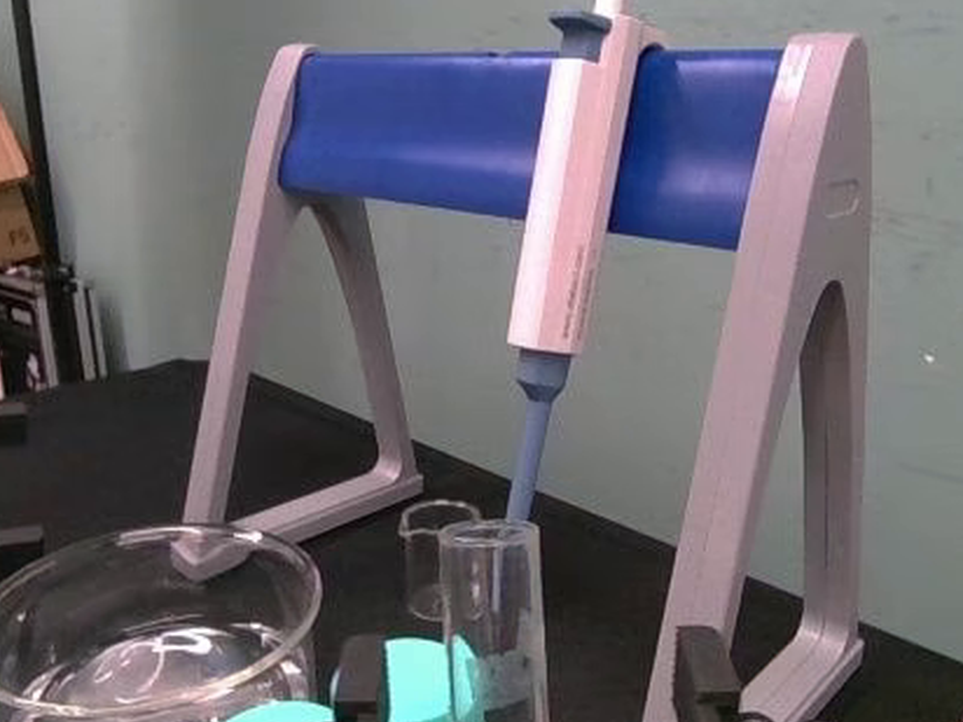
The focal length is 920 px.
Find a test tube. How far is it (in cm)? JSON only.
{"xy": [487, 559], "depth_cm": 15.8}
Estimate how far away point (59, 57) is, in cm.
162.8
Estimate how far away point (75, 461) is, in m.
0.651
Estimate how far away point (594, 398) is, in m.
0.912
